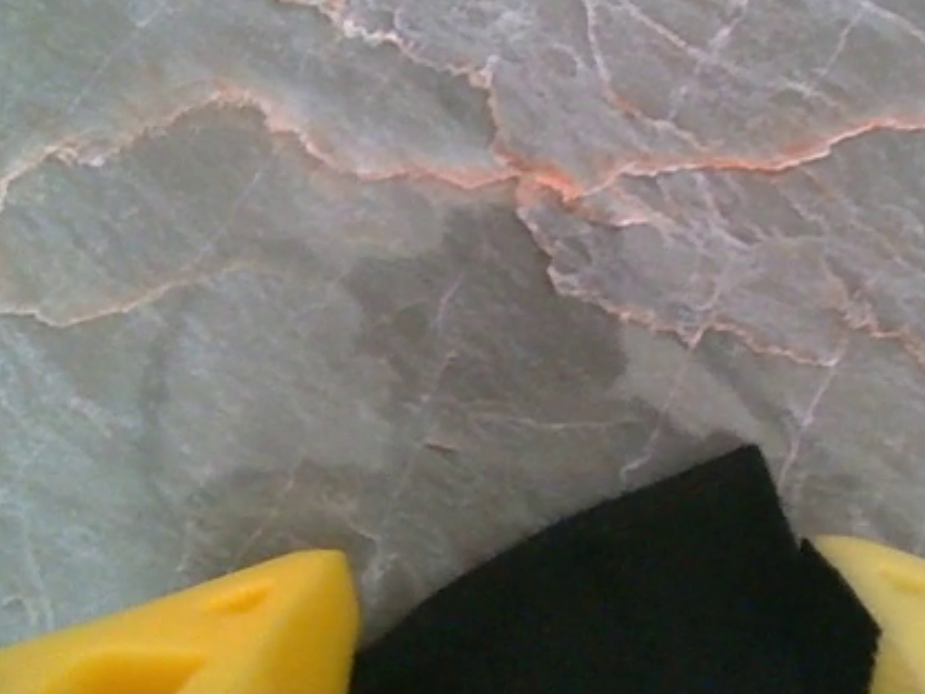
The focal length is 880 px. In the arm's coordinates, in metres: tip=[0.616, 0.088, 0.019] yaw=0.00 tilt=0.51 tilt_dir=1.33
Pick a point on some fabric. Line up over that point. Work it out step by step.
Fabric: at (657, 641)
Spot straight below the gripper: (572, 583)
Gap right in the picture ≈ 0.009 m
Gap up in the picture ≈ -0.007 m
Picture right, in the arm's axes = (cos(yaw), sin(yaw)) = (cos(0.00), sin(0.00)) = (1.000, 0.000)
Picture up, in the arm's axes = (-sin(yaw), cos(yaw)) = (0.000, 1.000)
Move = gap right × picture right + gap up × picture up = 0.009 × (1.000, 0.000) + (-0.007) × (0.000, 1.000) = (0.009, -0.007) m
Goal = tip + move = (0.616, 0.088) + (0.009, -0.007) = (0.625, 0.081) m
Length of the move = √(0.009² + (-0.007)²) = 0.011 m
Lined up before moving (within 0.02 m)? 0.011 < 0.02, so yes
